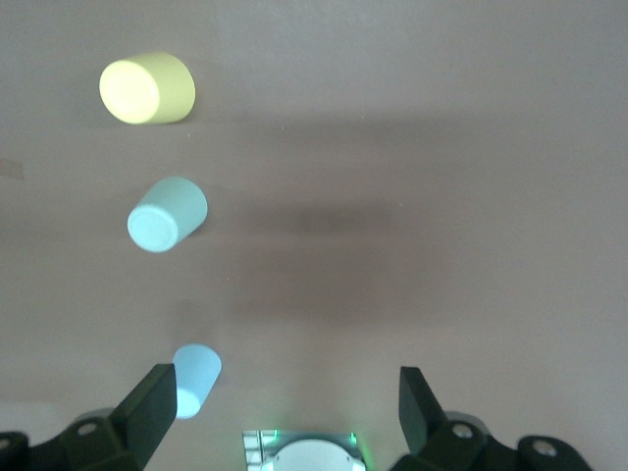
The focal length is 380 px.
Question: Looking at a transparency of this image from its reverse side, is the yellow cup at (147, 87) to the left or right?
Options: left | right
Answer: right

Question: Turned upside down, would this picture show the yellow cup at (147, 87) on the gripper's left?
Options: yes | no
Answer: no

Question: If you covered the half of the photo that doesn't show the blue cup at (171, 211), which half would stay visible, left or right?
Options: left | right
Answer: left

